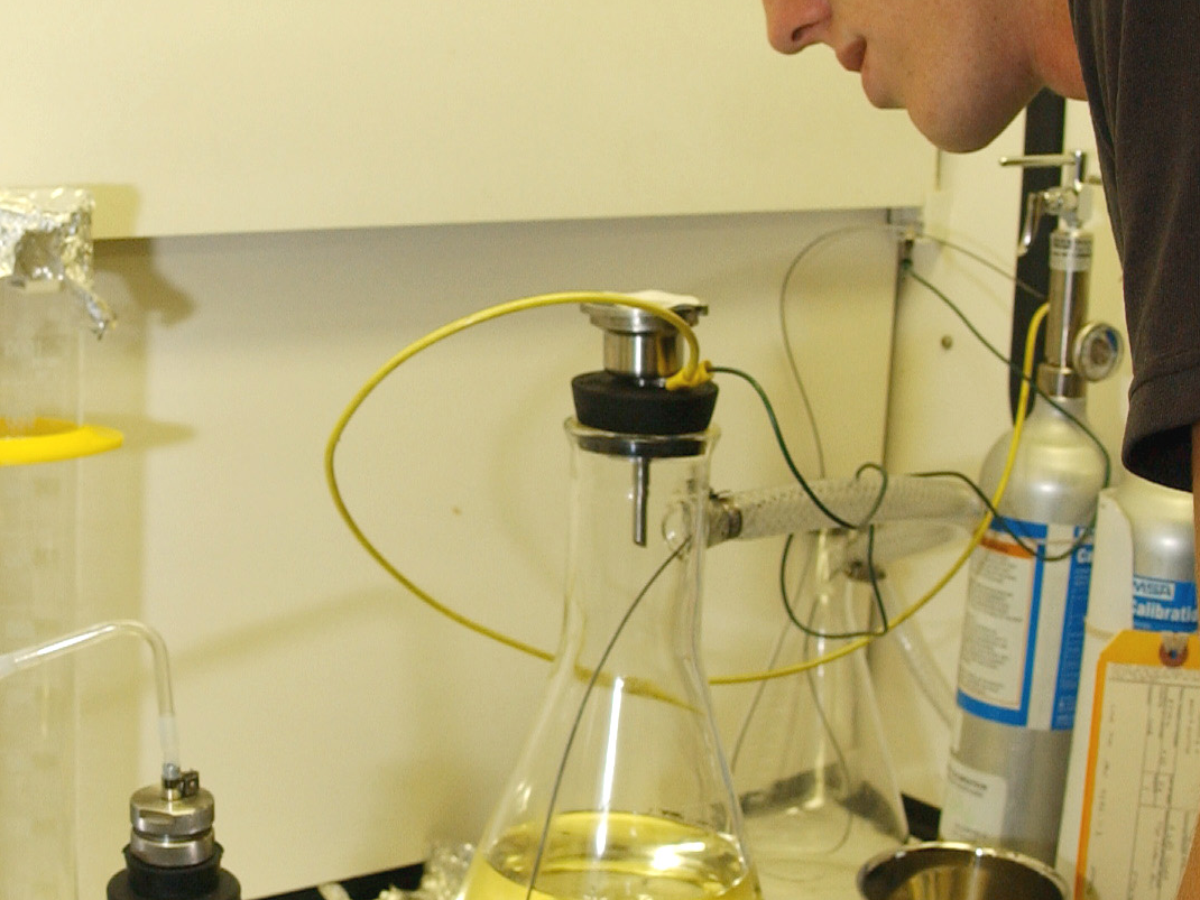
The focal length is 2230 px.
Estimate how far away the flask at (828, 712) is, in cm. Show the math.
Endpoints: (791, 537), (832, 873)
True span: about 22.5 cm
Span in the image = sqrt((832 - 791)^2 + (873 - 537)^2) = 338 px
Depth = focal length * true span / span in the image = 2230 * 22.5 / 338 = 148.4 cm
